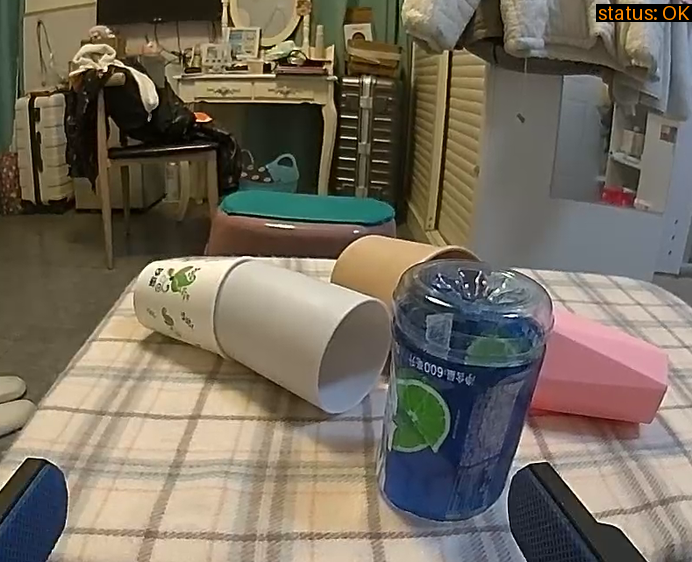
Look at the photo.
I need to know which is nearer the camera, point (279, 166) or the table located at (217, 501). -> The table located at (217, 501)
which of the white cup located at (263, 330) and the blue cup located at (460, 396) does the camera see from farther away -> The white cup
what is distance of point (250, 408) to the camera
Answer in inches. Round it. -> About 12 in
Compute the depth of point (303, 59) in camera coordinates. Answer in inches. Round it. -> About 93 in
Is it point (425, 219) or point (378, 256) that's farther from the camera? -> Point (425, 219)
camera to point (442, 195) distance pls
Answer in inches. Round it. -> About 84 in
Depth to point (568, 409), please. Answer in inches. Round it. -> About 12 in
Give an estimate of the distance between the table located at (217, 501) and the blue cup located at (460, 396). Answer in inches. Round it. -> About 5 in
